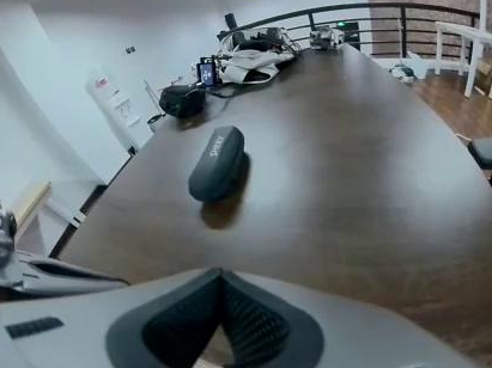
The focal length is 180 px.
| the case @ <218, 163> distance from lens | 10.3 in |
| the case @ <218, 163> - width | 2.5 in |
